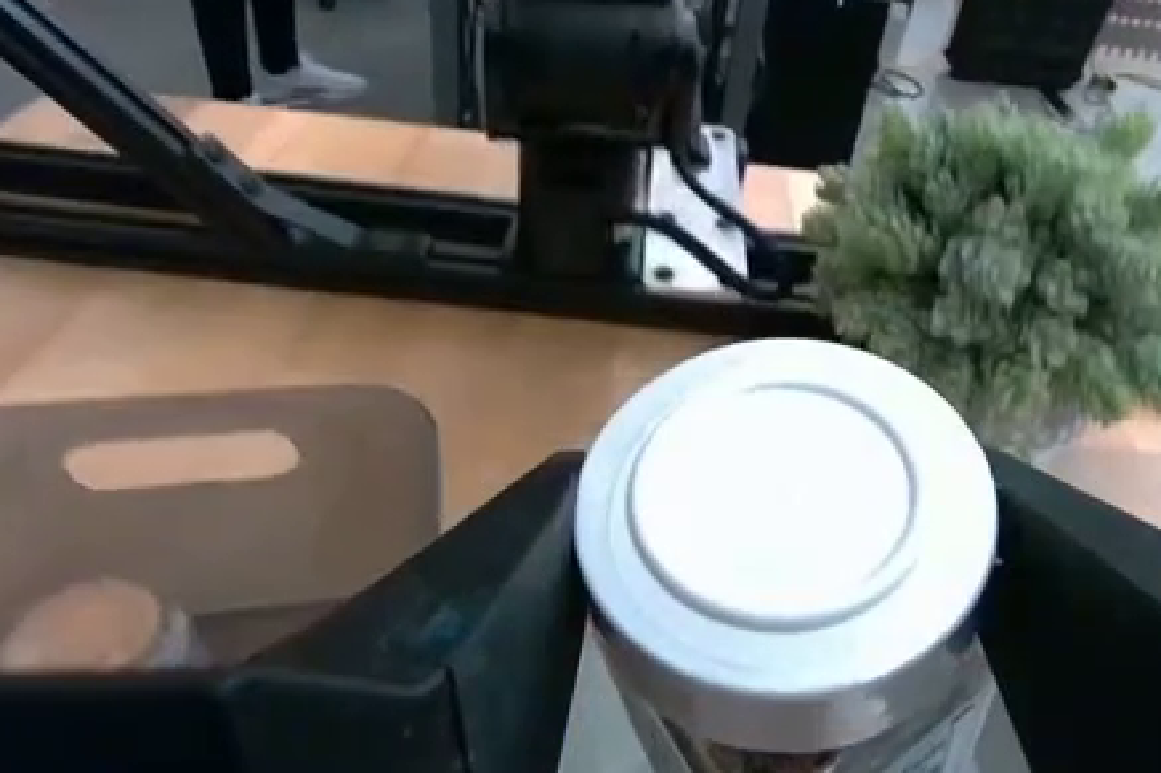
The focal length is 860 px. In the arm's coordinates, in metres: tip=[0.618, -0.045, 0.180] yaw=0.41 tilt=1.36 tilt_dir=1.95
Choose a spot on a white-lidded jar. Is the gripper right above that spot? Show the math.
White-lidded jar: pixel (787, 500)
Where the gripper would land: (770, 492)
Gap right in the image ~ -0.001 m
Gap up in the image ~ -0.016 m
Image right, in the arm's axes = (cos(yaw), sin(yaw)) = (cos(0.41), sin(0.41)) = (0.917, 0.399)
Image up, in the arm's axes = (-sin(yaw), cos(yaw)) = (-0.399, 0.917)
Move = gap right * image right + gap up * image up = -0.001 * (0.917, 0.399) + (-0.016) * (-0.399, 0.917) = (0.005, -0.015) m
New position = tip + move = (0.618, -0.045) + (0.005, -0.015) = (0.623, -0.060) m
Length of the move = sqrt(0.005**2 + (-0.015)**2) = 0.016 m
Lined up (within 0.02 m)? 0.016 < 0.02, so yes
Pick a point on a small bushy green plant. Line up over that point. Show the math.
Small bushy green plant: pixel (1008, 266)
Where the gripper would land: (770, 492)
Gap right in the image ~ 0.115 m
Gap up in the image ~ 0.197 m
Image right, in the arm's axes = (cos(yaw), sin(yaw)) = (cos(0.41), sin(0.41)) = (0.917, 0.399)
Image up, in the arm's axes = (-sin(yaw), cos(yaw)) = (-0.399, 0.917)
Move = gap right * image right + gap up * image up = 0.115 * (0.917, 0.399) + 0.197 * (-0.399, 0.917) = (0.027, 0.227) m
New position = tip + move = (0.618, -0.045) + (0.027, 0.227) = (0.645, 0.182) m
Length of the move = sqrt(0.027**2 + 0.227**2) = 0.229 m
Lined up before the move (within 0.02 m)? 0.229 >= 0.02, so no
